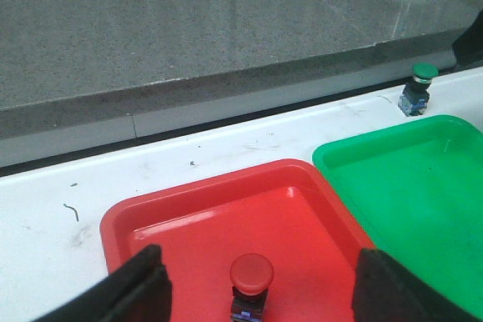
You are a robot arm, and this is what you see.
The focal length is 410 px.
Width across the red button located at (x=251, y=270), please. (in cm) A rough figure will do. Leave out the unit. 4
